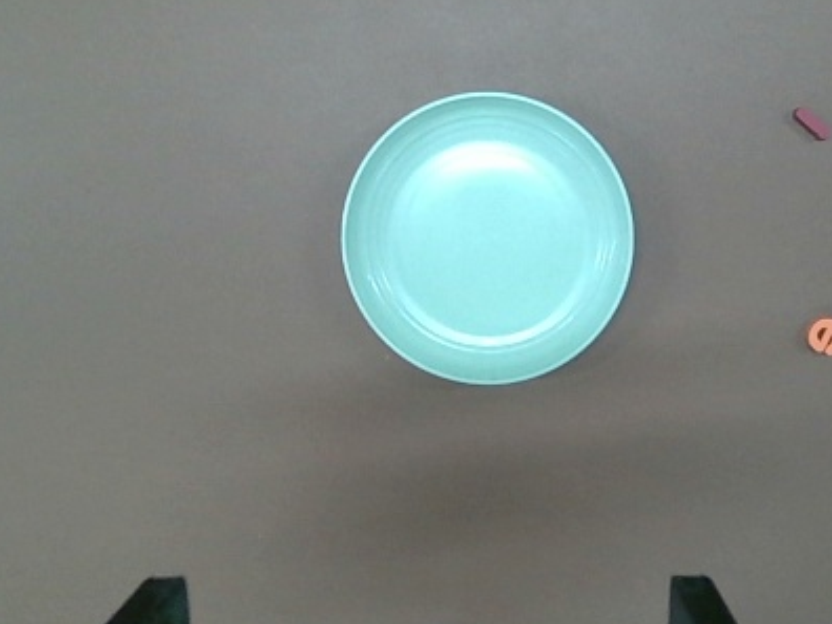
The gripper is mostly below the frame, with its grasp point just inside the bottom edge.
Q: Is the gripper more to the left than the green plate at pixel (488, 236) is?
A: yep
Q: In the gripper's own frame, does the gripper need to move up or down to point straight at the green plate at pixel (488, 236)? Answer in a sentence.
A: In the gripper's frame, the vertical direction toward the green plate at pixel (488, 236) is up.
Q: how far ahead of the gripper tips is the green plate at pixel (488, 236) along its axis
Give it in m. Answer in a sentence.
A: The gripper's remaining advance to be level with the green plate at pixel (488, 236) is 0.410 m.
